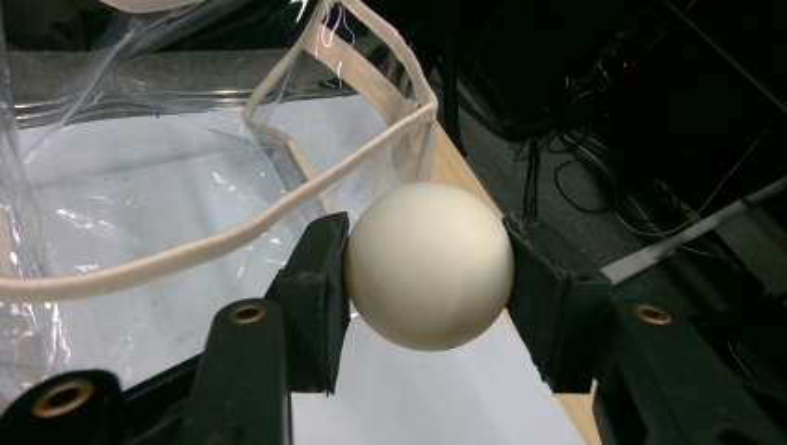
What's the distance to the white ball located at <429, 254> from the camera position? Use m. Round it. The white ball located at <429, 254> sits about 0.08 meters away.
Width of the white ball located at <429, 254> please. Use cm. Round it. Maybe 4 centimeters.
